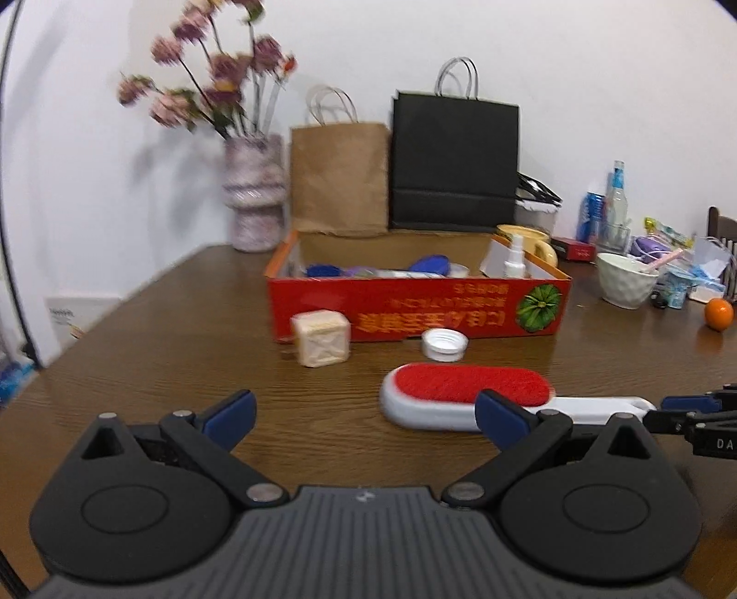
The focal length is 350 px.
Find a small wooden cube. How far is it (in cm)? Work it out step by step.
Pixel: (323, 331)
Opposite edges: (295, 343), (350, 332)
Span in pixels = √((350 - 295)² + (343 - 332)²) = 56 px
Real span ≈ 4.9 cm
Depth = focal length × real span / span in pixels = 350 × 4.9 / 56 = 30.6 cm
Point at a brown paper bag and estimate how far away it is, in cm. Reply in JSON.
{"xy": [339, 161], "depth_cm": 65.1}
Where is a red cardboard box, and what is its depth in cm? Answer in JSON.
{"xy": [479, 306], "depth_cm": 33.9}
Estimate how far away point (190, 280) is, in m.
0.511
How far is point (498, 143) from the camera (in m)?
0.583
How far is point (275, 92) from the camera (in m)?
0.637
